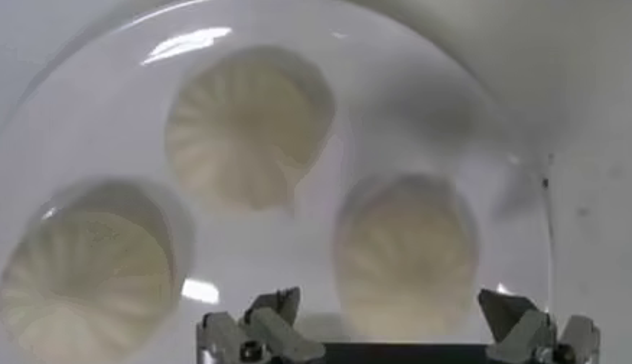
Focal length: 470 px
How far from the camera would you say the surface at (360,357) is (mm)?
156 mm
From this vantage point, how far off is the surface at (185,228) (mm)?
272 mm
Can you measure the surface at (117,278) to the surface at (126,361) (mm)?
49 mm
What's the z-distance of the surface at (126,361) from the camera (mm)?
273 mm
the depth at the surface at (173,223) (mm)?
272 mm
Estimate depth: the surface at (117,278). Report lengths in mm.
266 mm
